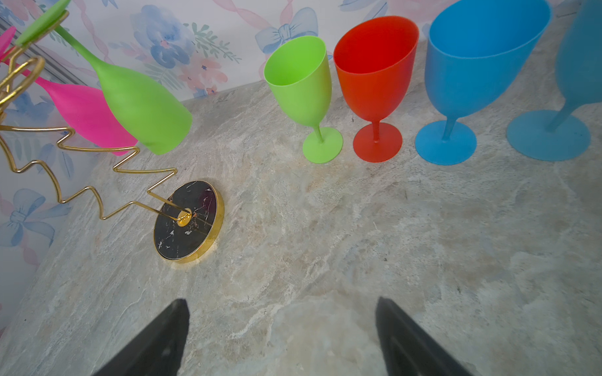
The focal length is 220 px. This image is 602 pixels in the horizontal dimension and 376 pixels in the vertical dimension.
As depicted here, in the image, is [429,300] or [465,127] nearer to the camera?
[429,300]

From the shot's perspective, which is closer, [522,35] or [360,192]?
[522,35]

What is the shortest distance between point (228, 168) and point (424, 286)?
1.263 feet

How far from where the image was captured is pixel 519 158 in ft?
1.025

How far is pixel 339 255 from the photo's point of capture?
1.065 ft

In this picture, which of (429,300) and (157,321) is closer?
(157,321)

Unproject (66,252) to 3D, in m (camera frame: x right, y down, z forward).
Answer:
(-0.599, 0.154, 0.514)

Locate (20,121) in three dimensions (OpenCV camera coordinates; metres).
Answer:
(-0.766, -0.172, 0.533)

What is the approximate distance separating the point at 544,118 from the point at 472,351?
0.292m

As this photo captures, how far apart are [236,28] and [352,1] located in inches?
9.68

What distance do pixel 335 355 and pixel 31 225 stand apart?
83.8 centimetres

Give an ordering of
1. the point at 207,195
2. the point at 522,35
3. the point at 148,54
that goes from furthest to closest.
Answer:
the point at 148,54, the point at 207,195, the point at 522,35

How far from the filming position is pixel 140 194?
51.9 centimetres

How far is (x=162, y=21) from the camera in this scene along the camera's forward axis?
1.555 feet

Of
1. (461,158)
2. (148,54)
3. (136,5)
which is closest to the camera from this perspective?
(461,158)

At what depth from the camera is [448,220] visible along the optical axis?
30.5 cm

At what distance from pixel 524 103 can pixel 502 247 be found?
0.204 meters

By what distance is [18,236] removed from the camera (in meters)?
0.525

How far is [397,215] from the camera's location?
0.324 meters

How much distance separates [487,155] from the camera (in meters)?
0.325

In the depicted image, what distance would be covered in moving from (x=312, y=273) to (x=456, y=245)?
0.602 feet

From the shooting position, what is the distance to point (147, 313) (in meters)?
0.373

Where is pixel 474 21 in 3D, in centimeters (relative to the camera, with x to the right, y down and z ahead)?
(17.4, -15.8, 24.0)
